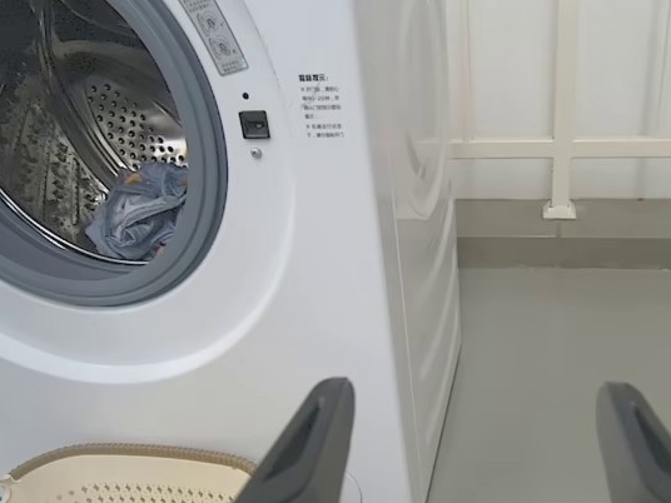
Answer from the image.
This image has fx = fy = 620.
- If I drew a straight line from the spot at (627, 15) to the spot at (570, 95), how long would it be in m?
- Best guess: 0.190 m.
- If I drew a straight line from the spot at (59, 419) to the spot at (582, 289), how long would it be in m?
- Best guess: 0.860 m.
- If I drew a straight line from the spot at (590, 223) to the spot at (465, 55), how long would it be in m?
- Best guess: 0.433 m.
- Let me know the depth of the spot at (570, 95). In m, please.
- About 1.099 m.
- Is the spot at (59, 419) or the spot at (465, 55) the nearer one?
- Should be the spot at (59, 419).
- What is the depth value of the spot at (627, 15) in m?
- About 1.096 m.
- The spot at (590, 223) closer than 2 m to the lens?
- yes
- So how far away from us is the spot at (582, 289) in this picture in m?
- It's 1.096 m away.
